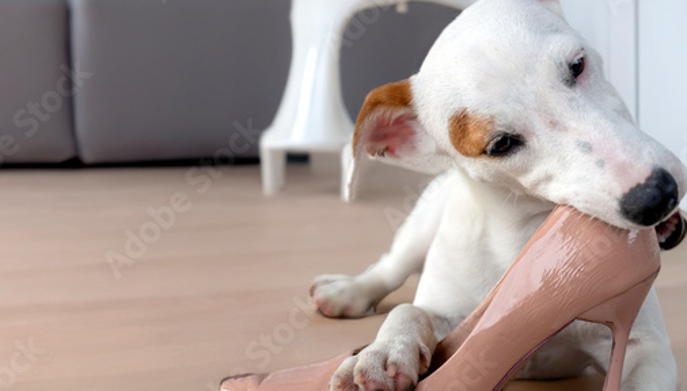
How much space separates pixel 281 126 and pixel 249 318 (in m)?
1.38

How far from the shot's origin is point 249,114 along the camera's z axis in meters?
3.24

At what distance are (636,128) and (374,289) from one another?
1.88ft

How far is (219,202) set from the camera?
239cm

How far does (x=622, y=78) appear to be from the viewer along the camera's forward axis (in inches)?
96.6

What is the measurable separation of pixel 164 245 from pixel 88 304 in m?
0.48

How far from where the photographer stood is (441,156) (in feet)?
2.88

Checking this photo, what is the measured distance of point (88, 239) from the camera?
186 cm

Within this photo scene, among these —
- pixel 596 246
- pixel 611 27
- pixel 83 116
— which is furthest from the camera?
pixel 83 116

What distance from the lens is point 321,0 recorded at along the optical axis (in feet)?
8.15

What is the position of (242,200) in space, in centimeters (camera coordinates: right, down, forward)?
(-26, 1, 245)

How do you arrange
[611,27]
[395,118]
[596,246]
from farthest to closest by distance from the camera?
1. [611,27]
2. [395,118]
3. [596,246]

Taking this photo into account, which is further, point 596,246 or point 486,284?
point 486,284

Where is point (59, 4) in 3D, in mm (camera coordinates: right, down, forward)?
(-949, -636, 3104)

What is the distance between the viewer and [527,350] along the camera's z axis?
0.75 metres

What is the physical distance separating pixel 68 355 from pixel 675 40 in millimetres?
1712

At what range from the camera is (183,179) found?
2900 millimetres

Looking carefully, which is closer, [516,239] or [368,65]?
[516,239]

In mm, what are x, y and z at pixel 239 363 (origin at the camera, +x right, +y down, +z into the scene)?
(-116, 185, 1066)

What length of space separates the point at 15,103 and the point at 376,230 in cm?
158

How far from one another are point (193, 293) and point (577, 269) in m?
0.79

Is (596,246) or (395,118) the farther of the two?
(395,118)

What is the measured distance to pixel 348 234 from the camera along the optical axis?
1.94 m
